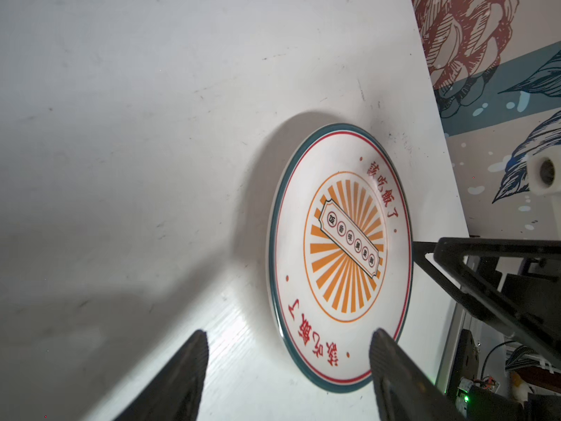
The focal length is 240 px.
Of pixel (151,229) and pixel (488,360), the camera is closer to pixel (151,229).
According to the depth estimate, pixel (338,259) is 18 cm from the camera.
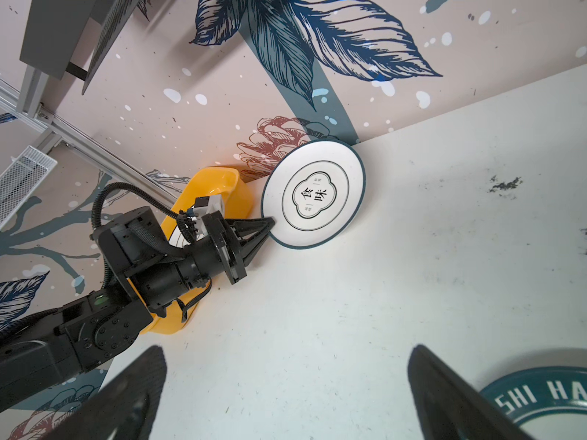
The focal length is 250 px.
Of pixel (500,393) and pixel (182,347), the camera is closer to pixel (500,393).
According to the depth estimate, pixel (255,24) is 35 cm from the camera.
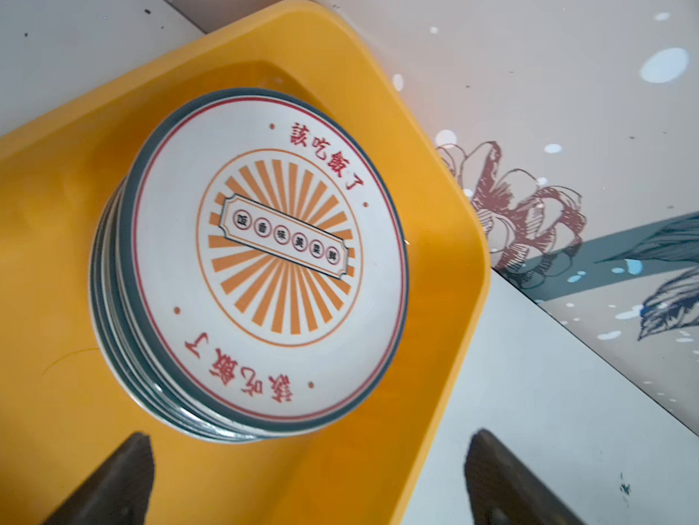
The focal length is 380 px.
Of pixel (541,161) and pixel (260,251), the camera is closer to pixel (260,251).
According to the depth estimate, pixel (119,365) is 17 cm from the camera.
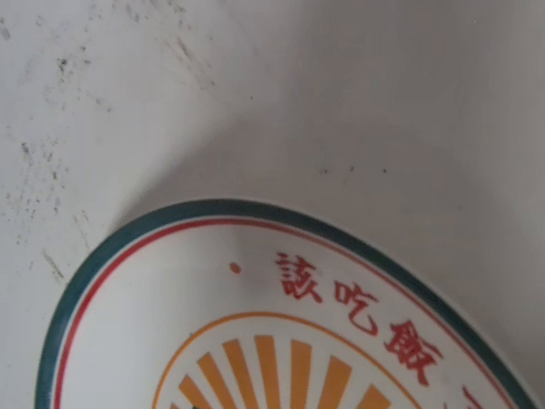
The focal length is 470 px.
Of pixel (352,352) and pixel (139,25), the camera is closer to pixel (352,352).
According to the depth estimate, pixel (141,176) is 16 cm from the camera.
